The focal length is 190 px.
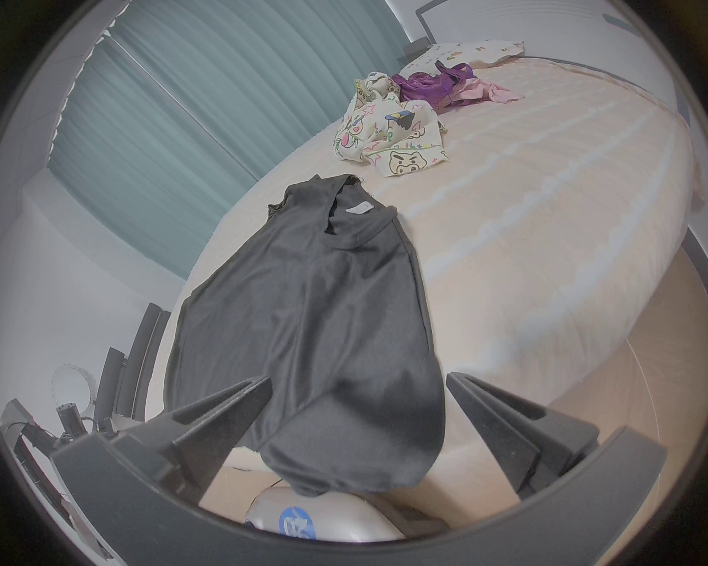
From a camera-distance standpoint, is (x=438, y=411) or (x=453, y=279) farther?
(x=453, y=279)

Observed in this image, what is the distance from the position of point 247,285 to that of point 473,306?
0.320 meters

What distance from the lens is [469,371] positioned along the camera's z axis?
0.320 ft

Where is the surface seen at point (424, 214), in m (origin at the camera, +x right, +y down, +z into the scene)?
(0.072, -0.069, 0.180)

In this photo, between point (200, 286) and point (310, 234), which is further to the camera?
point (200, 286)

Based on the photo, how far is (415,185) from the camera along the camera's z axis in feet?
0.702

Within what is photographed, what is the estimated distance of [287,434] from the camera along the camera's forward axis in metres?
0.125

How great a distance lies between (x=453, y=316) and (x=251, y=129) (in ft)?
5.910

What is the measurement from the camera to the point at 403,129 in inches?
9.21

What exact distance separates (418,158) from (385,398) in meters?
0.281

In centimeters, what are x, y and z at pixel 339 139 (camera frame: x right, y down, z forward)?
(-2.8, -28.7, 32.4)

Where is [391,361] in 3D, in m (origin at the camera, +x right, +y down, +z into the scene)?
(0.025, 0.051, 0.119)

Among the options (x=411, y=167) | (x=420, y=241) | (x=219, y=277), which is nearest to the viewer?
(x=420, y=241)

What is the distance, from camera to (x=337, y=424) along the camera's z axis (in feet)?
0.366

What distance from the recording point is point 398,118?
22.1 cm

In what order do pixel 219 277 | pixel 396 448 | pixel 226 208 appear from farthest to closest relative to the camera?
1. pixel 226 208
2. pixel 219 277
3. pixel 396 448

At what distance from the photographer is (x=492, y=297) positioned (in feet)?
0.358

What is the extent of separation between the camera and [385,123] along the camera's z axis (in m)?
0.222

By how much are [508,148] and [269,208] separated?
1.505 feet

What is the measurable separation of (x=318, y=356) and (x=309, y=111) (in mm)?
1727

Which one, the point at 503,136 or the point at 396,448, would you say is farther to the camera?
the point at 503,136

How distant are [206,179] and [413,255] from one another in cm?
197.2

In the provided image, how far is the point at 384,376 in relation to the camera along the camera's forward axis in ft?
0.379
